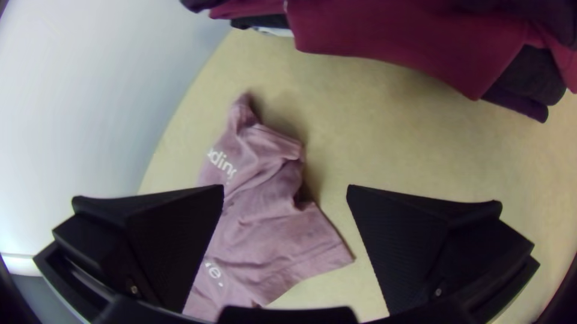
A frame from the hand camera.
more distant: the shirt at <264, 240> or the spot at <191, 126> ... spot at <191, 126>
the spot at <451, 128> depth (cm) ... 13.1
the shirt at <264, 240> / the spot at <191, 126> distance (cm) ... 20.1
